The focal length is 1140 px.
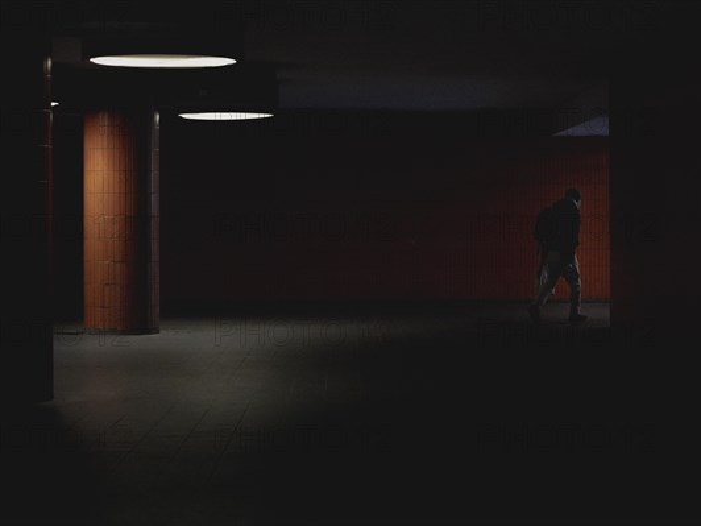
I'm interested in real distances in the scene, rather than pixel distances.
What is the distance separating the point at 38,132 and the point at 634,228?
7034 millimetres

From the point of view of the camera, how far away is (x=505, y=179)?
20.0 meters

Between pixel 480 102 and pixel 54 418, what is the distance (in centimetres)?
1174

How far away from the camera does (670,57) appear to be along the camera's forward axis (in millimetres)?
11448

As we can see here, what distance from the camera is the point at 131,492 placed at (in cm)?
522

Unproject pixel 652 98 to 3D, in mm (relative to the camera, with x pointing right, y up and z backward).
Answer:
(3204, 1745, -12081)

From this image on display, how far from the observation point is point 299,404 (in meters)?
8.03

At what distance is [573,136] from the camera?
1987cm

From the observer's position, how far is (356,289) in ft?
65.8

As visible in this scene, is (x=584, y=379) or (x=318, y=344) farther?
(x=318, y=344)

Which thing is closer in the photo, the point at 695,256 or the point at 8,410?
the point at 8,410

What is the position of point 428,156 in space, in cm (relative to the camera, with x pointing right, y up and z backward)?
(137, 187, -1993)

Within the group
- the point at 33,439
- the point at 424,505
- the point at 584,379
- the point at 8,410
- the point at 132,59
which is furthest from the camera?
the point at 132,59

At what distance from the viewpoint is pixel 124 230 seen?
14.1 metres

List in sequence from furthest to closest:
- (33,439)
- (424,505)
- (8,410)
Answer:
(8,410)
(33,439)
(424,505)

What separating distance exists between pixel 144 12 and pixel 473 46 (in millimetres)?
4312

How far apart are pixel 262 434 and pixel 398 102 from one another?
11.8 m

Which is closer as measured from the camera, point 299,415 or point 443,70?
point 299,415

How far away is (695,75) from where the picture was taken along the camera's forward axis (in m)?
10.7

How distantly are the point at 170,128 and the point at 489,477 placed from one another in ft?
49.4

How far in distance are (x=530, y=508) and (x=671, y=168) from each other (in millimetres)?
7282

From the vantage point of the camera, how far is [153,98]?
545 inches

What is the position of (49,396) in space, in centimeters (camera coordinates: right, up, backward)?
(-218, -96, -824)
